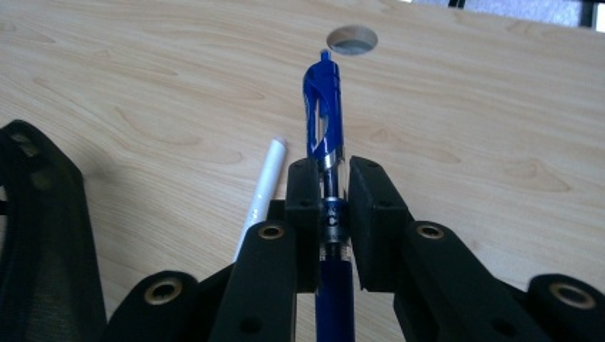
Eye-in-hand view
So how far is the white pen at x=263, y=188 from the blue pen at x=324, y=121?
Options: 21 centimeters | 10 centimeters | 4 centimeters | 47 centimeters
10 centimeters
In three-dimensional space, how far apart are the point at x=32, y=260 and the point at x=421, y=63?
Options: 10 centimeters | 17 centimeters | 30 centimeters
30 centimeters
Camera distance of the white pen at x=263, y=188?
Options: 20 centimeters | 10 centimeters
20 centimeters
